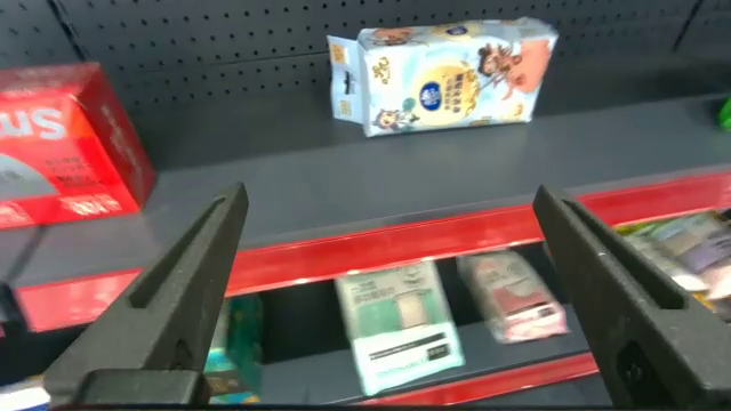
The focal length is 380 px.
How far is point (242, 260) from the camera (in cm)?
34.0
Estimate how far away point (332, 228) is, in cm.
35.2
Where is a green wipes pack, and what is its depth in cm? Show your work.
Pixel: (402, 331)
Edge pixels: (350, 337), (448, 311)
Apparent span = sqrt((448 - 350)**2 + (337 - 311)**2) = 101 px
Actual span ~ 18.0 cm
Depth = focal length * actual span / apparent span = 380 * 18.0 / 101 = 67.7 cm
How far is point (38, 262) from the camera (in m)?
0.354
